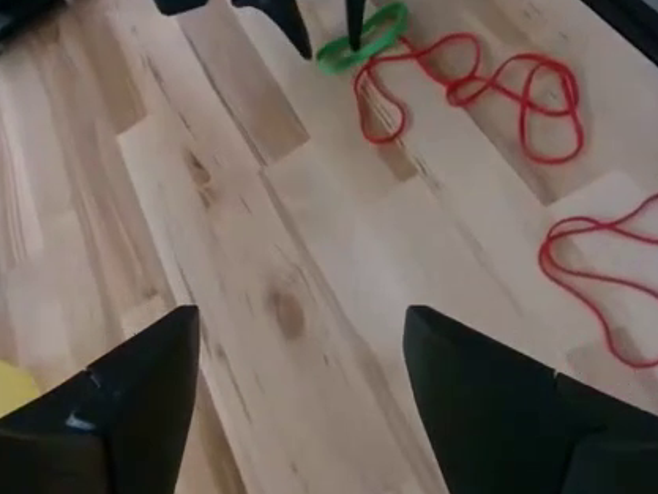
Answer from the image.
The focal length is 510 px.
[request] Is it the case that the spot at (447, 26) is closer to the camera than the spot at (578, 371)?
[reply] No.
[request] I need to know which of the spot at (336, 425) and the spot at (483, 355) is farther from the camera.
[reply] The spot at (336, 425).
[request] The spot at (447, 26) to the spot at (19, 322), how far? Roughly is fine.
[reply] 37cm.
